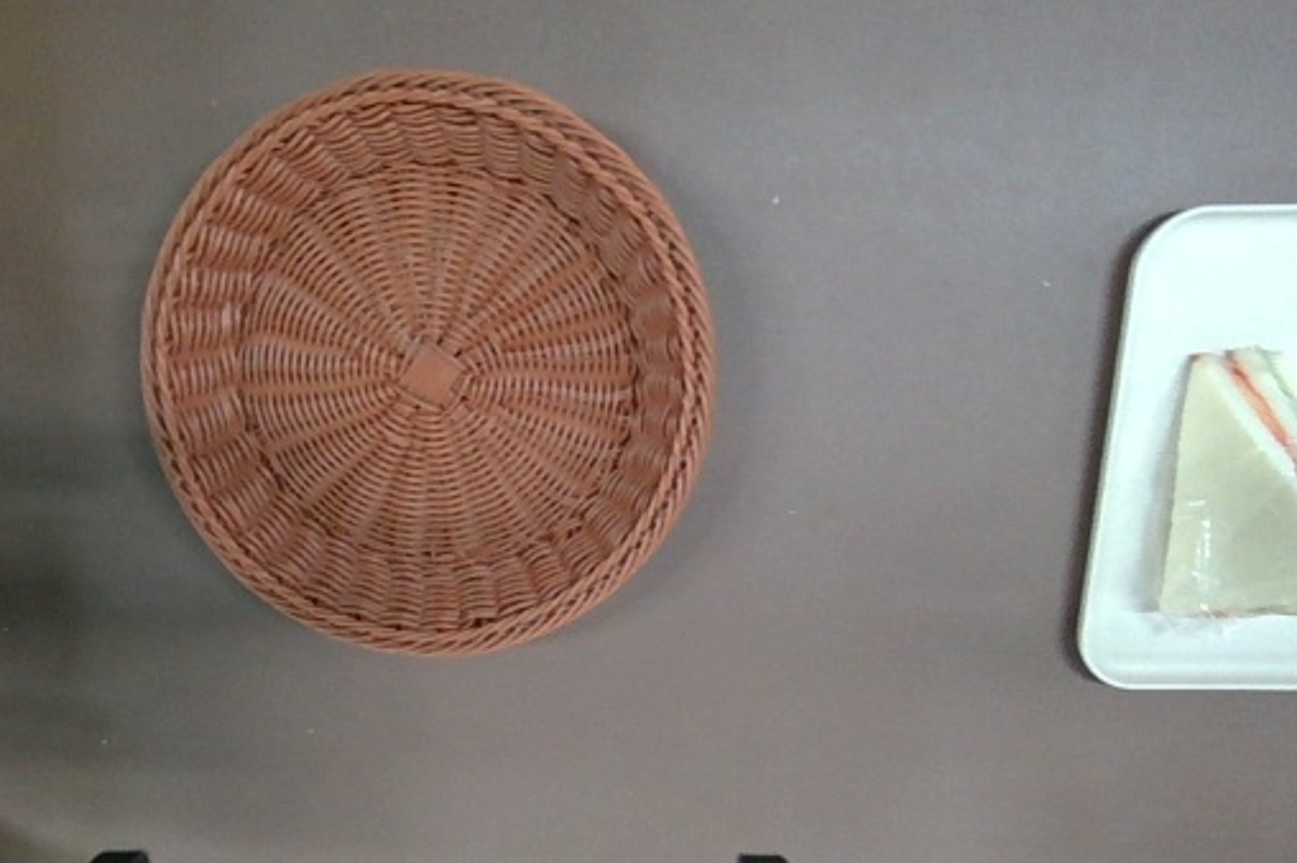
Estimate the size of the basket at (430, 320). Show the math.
Actual span: about 29.0 cm
Opposite edges: (428, 72), (428, 652)
Apparent span = 652 - 72 = 580 px
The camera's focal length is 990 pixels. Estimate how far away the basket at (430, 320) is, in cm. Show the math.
Depth = focal length * actual span / apparent span = 990 * 29.0 / 580 = 49.5 cm
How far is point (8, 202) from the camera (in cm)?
54.0
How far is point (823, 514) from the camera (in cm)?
56.2
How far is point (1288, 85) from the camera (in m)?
0.49
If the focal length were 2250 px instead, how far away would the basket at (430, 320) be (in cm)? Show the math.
Depth = focal length * actual span / apparent span = 2250 * 29.0 / 580 = 112.5 cm
